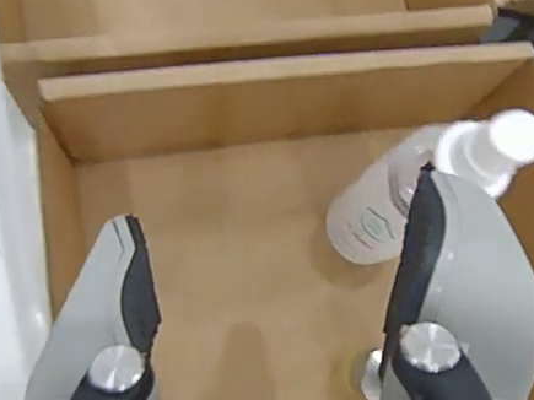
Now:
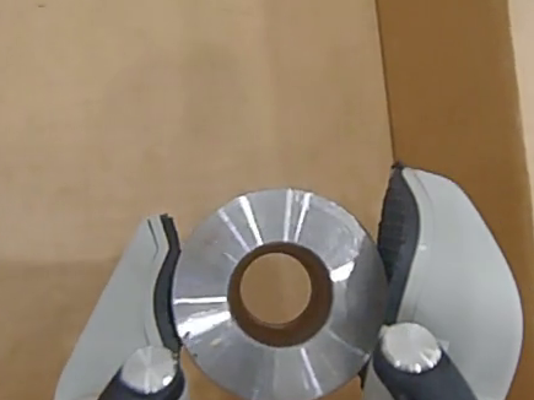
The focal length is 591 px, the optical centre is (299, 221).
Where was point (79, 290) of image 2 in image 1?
out of view
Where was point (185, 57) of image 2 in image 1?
out of view
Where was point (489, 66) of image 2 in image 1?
out of view
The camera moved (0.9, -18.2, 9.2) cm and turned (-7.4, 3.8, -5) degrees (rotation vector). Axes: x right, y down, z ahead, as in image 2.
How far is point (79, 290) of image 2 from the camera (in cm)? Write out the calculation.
In image 1: out of view, so can't triangulate
Depth by eye ≈ 18.8 cm
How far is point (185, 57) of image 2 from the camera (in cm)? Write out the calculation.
In image 1: out of view, so can't triangulate
Depth by eye ≈ 20.1 cm
